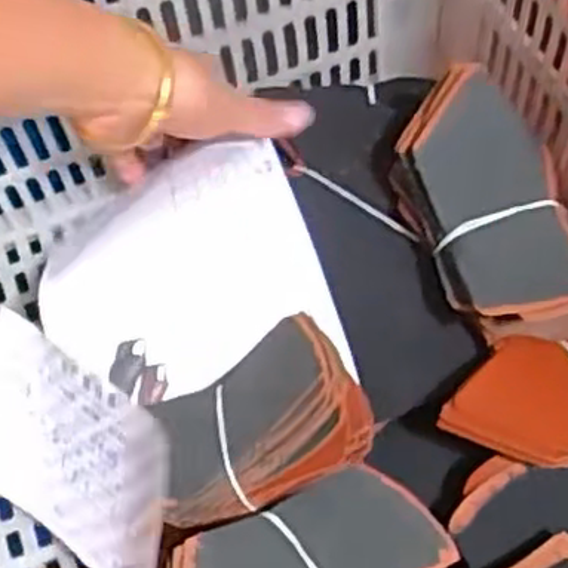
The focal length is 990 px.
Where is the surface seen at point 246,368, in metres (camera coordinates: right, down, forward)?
(-0.020, 0.045, 0.530)

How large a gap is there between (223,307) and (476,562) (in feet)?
0.61

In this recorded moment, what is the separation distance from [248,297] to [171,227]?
5.8 cm

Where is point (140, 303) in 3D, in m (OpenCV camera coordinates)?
(-0.078, 0.011, 0.537)

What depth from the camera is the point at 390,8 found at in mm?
634

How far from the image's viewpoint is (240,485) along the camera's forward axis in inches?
18.96

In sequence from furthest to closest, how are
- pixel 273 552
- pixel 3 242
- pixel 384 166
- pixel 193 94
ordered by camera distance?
pixel 3 242 > pixel 384 166 > pixel 193 94 > pixel 273 552

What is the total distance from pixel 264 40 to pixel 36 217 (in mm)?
186

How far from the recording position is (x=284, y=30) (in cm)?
61.4

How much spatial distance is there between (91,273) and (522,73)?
10.83 inches

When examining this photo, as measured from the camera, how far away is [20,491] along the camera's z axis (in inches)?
21.15

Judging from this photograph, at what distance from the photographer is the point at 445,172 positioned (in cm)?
52.9

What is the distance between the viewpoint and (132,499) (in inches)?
17.82

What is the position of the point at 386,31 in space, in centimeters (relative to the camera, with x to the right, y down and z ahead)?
(6.6, -16.2, 64.6)

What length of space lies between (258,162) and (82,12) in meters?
0.14

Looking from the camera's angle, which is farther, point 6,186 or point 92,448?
point 6,186

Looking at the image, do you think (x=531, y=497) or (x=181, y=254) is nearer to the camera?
(x=531, y=497)

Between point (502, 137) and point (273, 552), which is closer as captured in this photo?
point (273, 552)

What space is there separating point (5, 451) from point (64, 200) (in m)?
0.18

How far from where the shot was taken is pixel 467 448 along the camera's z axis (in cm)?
51.8

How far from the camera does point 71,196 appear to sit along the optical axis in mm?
658

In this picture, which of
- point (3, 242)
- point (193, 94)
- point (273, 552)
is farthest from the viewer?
point (3, 242)

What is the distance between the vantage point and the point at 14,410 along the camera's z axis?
548 mm
